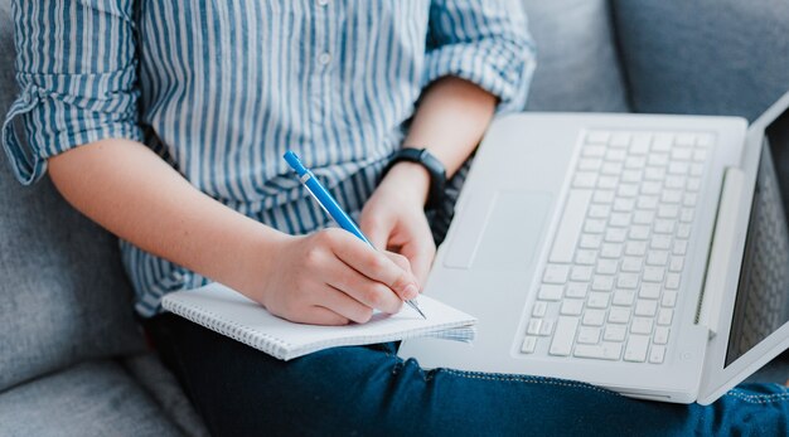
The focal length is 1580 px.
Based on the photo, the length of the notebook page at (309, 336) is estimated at 0.23m.
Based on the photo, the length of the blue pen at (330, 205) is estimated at 0.16m.
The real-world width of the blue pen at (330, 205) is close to 0.01m.
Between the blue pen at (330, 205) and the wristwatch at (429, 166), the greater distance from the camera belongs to the wristwatch.
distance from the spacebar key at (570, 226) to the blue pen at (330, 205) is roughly 0.23m
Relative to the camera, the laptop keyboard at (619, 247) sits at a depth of 1.26m.
